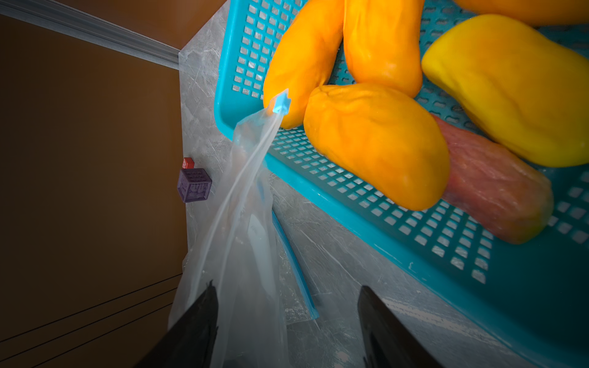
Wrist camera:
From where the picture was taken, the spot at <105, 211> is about 51 centimeters away.
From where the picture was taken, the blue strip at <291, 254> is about 32 centimeters away.
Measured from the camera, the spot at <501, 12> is 14 centimeters away.
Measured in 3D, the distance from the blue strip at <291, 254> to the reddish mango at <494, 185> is 25 centimeters.
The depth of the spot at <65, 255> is 46 centimeters.
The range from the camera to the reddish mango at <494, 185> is 14 centimeters.
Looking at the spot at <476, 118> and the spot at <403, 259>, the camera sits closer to the spot at <403, 259>.
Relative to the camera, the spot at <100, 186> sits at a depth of 51 centimeters.
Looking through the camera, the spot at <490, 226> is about 14 centimeters away.
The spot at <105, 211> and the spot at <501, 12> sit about 73 centimeters from each other.
